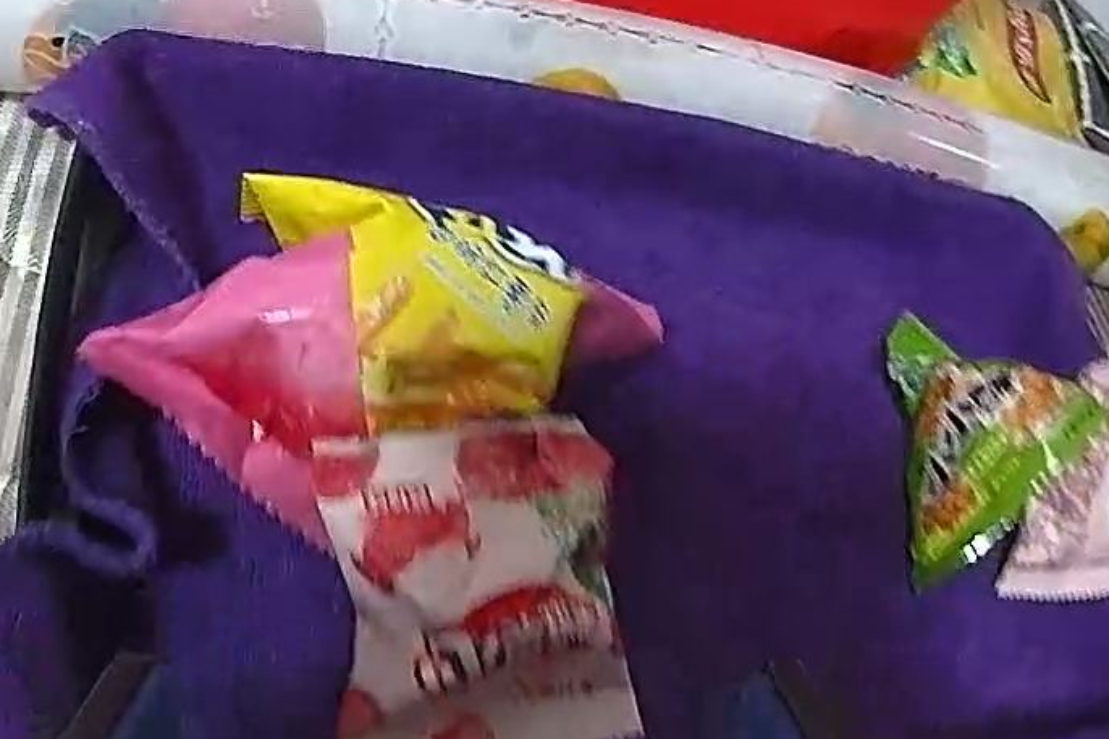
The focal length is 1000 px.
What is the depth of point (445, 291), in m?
0.18
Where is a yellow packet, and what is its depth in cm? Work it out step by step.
Position in the image: (459, 301)
Edge pixels: (368, 425), (421, 205)
Apparent span = √((421 - 368)² + (425 - 205)²) = 226 px
Real span ≈ 4.4 cm
Depth = focal length · real span / apparent span = 1000 · 4.4 / 226 = 19.5 cm
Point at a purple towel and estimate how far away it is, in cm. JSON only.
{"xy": [757, 439], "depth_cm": 27.1}
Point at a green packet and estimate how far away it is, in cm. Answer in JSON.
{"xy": [999, 432], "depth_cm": 24.5}
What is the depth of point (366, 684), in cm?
19.2
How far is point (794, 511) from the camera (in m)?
0.26
